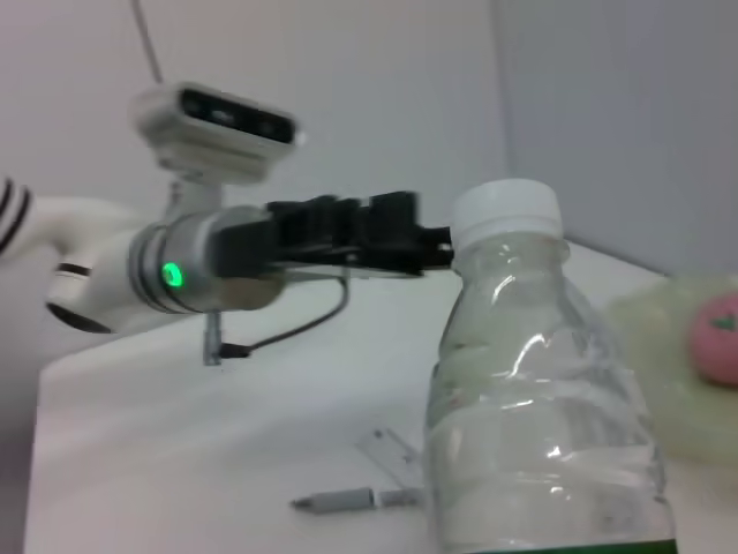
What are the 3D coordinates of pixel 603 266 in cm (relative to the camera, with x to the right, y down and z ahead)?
(23.5, -1.3, 72.8)

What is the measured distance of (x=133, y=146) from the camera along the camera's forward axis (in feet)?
2.466

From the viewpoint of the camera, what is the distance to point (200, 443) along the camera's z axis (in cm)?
55.3

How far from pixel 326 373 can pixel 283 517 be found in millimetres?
184

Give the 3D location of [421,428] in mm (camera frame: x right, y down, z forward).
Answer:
(33, 111, 518)

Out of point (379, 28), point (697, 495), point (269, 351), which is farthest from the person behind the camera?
point (379, 28)

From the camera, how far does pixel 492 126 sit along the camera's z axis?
35.07 inches

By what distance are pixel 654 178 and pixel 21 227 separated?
53.2 centimetres

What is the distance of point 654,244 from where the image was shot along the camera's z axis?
68.6cm

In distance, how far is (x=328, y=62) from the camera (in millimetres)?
797

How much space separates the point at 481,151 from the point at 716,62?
36.9 centimetres

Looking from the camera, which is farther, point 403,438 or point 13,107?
point 13,107

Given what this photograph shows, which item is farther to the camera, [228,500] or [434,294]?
[434,294]

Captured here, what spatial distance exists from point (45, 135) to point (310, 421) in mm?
418

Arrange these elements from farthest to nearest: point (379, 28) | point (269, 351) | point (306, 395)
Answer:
point (379, 28) → point (269, 351) → point (306, 395)

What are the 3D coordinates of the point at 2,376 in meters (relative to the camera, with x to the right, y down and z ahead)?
(-0.406, 0.106, 0.765)

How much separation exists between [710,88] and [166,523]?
52.5 cm

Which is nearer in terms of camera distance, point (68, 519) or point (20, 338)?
point (68, 519)

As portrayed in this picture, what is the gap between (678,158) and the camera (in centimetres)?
62.3

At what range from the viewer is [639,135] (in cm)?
65.8

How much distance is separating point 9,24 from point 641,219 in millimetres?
641

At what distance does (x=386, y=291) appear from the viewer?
2.538ft

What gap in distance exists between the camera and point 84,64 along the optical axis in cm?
71.1
